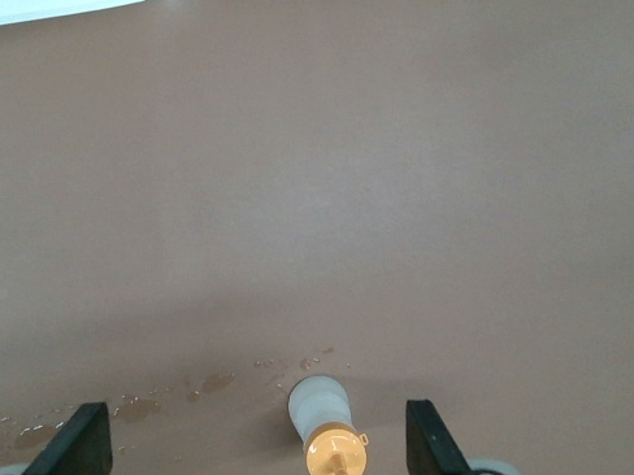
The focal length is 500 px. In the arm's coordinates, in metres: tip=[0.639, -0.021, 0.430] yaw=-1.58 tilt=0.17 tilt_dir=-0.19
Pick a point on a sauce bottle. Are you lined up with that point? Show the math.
Sauce bottle: pixel (325, 427)
Going straight down, the gripper lands at: (269, 295)
Error right in the image ~ 0.049 m
Error up in the image ~ -0.109 m
Image right, in the arm's axes = (cos(yaw), sin(yaw)) = (cos(-1.58), sin(-1.58)) = (-0.009, -1.000)
Image up, in the arm's axes = (-sin(yaw), cos(yaw)) = (1.000, -0.009)
Move = error right * image right + error up * image up = 0.049 * (-0.009, -1.000) + (-0.109) * (1.000, -0.009) = (-0.109, -0.048) m
New position = tip + move = (0.639, -0.021) + (-0.109, -0.048) = (0.530, -0.069) m
Distance to move = sqrt((-0.109)**2 + (-0.048)**2) = 0.119 m
Lined up (within 0.02 m)? 0.119 >= 0.02, so no
